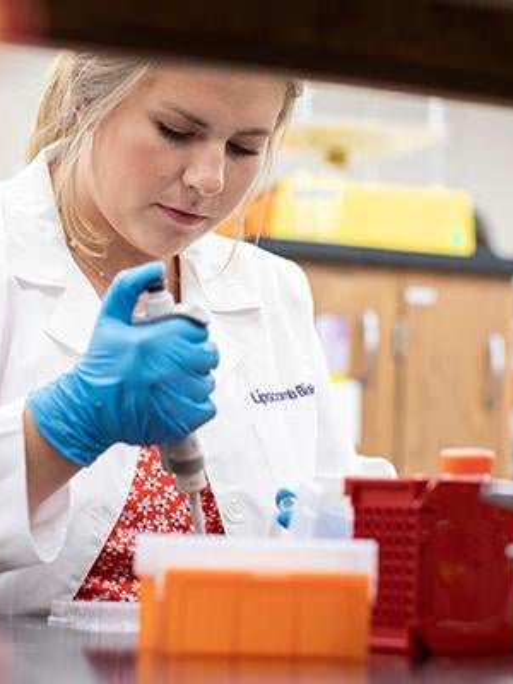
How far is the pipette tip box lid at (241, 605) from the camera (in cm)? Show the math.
Endpoints: (139, 594), (374, 599)
Real span ~ 12.0 cm
Apparent span = sqrt((374 - 139)**2 + (599 - 594)**2) = 235 px
Focal length ~ 2540 px
Depth = focal length * real span / apparent span = 2540 * 12.0 / 235 = 129.7 cm
